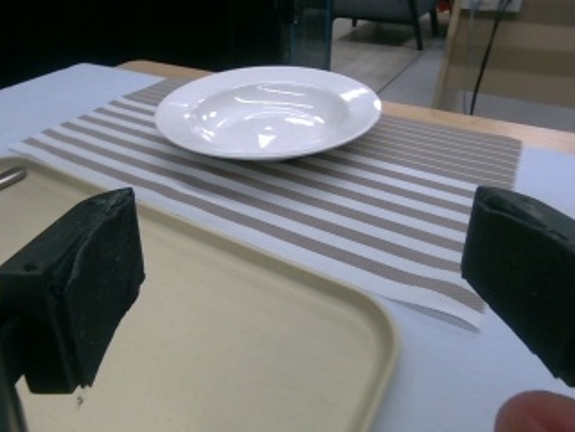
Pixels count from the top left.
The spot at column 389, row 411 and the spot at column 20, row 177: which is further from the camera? The spot at column 20, row 177
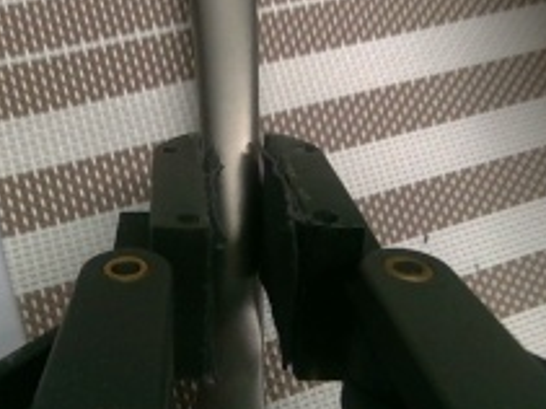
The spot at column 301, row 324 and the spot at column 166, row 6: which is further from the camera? The spot at column 166, row 6
